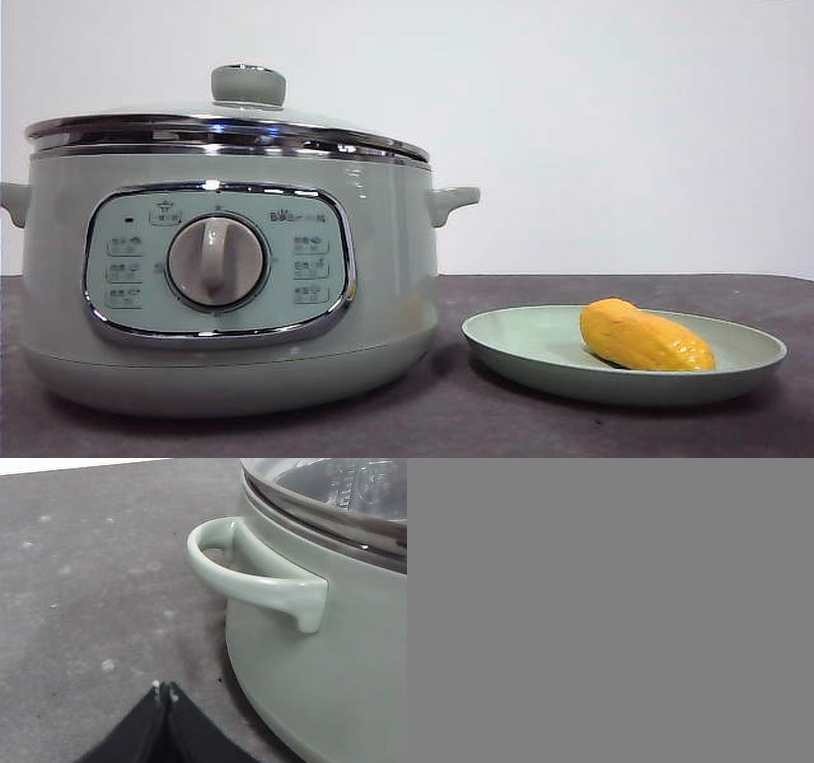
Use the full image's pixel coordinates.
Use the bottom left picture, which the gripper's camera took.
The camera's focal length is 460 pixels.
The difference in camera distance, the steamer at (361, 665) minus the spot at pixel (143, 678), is -13.0 cm.
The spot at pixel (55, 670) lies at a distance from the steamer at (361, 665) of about 21.5 cm.
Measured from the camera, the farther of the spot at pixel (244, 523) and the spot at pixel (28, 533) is the spot at pixel (28, 533).
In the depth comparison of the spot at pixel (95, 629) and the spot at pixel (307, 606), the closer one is the spot at pixel (307, 606).
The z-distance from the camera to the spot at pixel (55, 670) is 32.1 cm.
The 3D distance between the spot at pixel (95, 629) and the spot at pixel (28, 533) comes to 21.5 cm.
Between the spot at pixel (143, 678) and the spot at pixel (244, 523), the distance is 13.9 cm.
